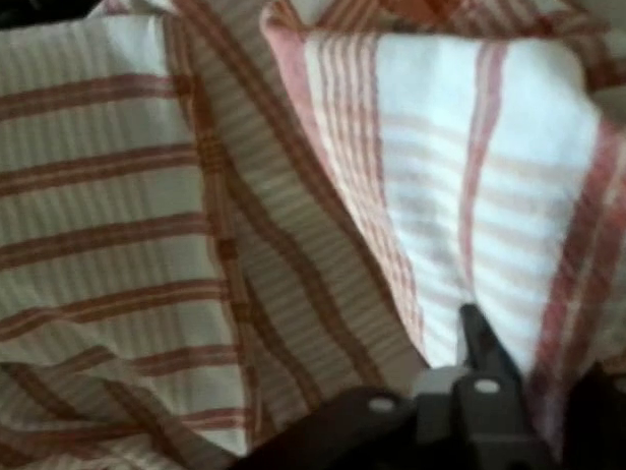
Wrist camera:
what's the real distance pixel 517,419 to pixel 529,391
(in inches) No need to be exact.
1

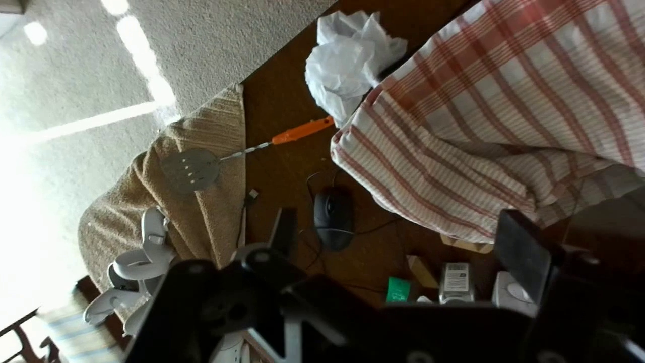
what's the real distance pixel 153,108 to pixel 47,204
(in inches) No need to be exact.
42

